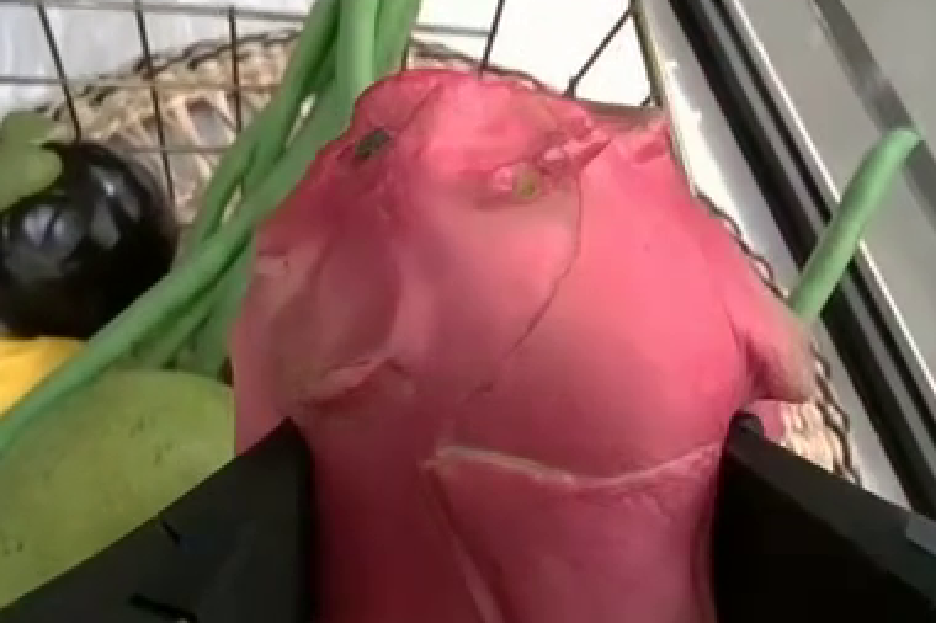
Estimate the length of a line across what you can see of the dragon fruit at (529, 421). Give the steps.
Actual span ≈ 6.0 cm
Endpoints: (237, 421), (727, 421)
Span in the image = 727 − 237 = 490 px
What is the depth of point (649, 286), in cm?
8.6
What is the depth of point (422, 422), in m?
0.083
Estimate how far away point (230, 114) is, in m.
0.320
